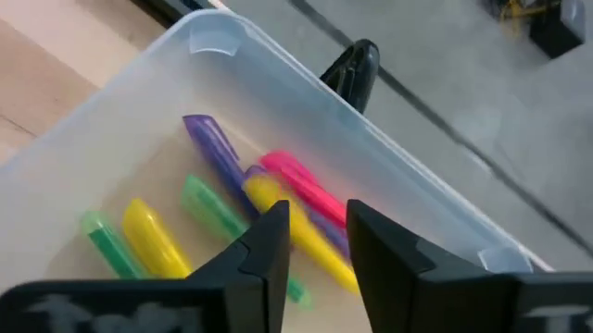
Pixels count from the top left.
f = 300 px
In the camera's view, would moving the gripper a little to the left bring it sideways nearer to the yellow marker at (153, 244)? Yes.
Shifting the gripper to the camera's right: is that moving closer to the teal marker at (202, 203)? No.
